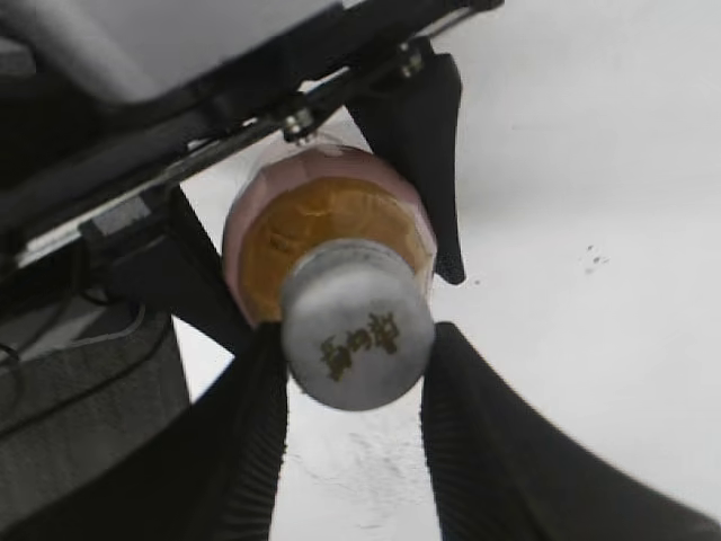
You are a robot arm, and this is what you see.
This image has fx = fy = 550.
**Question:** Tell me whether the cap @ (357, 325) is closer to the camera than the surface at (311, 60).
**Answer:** Yes

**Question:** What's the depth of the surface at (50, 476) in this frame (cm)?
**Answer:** ~102.2cm

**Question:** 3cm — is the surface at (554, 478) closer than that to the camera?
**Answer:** No

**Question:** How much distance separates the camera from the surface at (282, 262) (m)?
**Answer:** ~0.131m

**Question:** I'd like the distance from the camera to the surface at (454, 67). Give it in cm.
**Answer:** ~14.4cm

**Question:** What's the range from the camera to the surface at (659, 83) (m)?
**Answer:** ~0.320m

